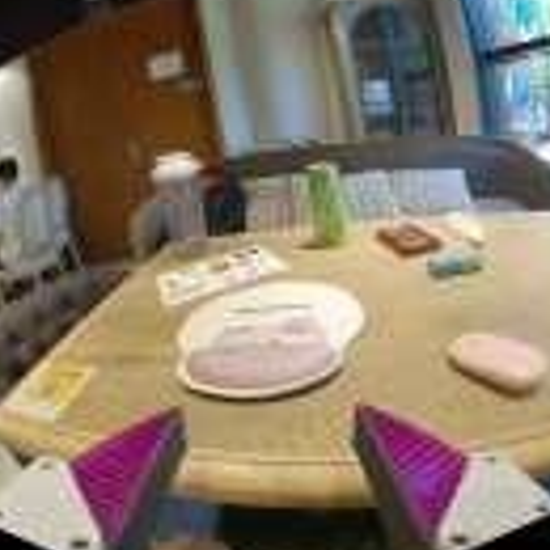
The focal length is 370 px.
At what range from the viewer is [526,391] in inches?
10.39

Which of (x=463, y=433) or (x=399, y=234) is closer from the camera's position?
(x=463, y=433)

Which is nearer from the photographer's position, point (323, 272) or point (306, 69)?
point (323, 272)

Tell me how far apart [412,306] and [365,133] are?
7.851 feet

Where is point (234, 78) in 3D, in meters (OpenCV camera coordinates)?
(-0.328, -1.676, 2.827)

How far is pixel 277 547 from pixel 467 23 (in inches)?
113.89

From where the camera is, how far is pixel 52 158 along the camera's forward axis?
3087mm

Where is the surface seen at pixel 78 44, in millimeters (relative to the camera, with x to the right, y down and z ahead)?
(-1898, -2260, 2698)

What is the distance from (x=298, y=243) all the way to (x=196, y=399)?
0.44 meters

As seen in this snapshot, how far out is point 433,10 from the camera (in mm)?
2106

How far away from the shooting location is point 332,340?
15.79 inches

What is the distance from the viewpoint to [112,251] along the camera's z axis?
342.4 cm

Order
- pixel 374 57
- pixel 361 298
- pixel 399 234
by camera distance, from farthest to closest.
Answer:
pixel 374 57
pixel 399 234
pixel 361 298

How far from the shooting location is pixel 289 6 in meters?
2.50

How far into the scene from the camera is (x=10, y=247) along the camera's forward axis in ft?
6.94

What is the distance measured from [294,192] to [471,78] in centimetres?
168.7

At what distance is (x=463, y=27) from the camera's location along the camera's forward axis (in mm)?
1820

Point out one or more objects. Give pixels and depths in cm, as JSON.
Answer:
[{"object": "green bottle", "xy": [323, 205], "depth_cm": 64.7}, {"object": "pink mouse", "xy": [501, 361], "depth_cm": 28.3}]
